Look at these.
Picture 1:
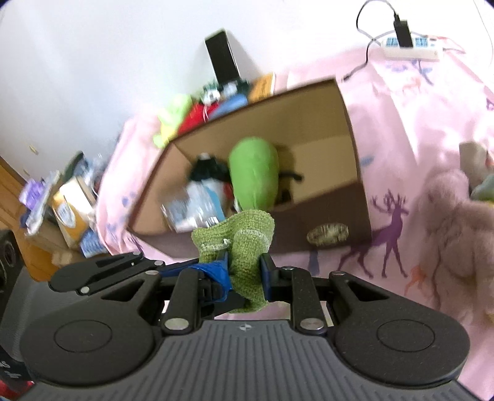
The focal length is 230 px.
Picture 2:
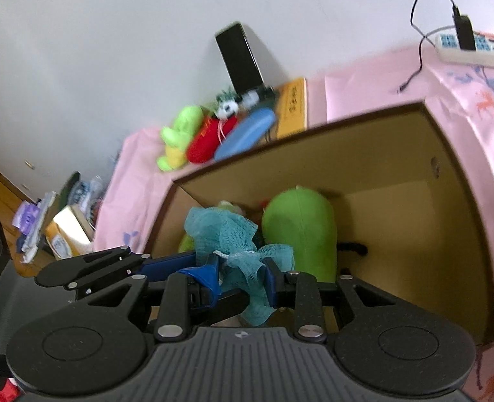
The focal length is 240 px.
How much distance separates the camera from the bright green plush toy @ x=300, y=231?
213 mm
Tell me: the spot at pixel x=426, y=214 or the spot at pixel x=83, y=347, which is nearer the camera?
The spot at pixel x=83, y=347
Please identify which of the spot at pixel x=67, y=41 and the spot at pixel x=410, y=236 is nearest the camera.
The spot at pixel x=410, y=236
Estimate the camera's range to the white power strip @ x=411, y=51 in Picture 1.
347 mm
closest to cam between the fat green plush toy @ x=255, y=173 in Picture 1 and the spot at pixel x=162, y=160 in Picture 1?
The fat green plush toy @ x=255, y=173 in Picture 1
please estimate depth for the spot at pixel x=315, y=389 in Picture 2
36 mm
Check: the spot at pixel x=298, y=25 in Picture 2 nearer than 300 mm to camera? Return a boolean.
False
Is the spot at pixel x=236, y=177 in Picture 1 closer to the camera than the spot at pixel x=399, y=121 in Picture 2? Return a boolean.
False
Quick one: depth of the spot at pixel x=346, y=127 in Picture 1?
331 mm
